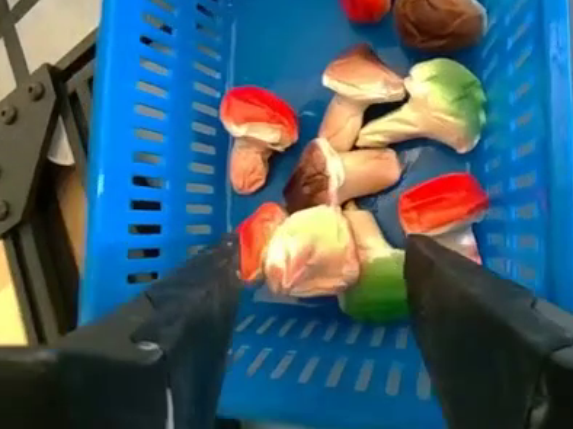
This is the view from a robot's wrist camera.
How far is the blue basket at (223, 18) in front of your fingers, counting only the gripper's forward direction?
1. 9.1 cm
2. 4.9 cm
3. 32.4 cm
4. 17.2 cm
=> 1
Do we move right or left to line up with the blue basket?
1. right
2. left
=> 2
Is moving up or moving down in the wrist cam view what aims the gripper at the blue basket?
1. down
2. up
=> 2
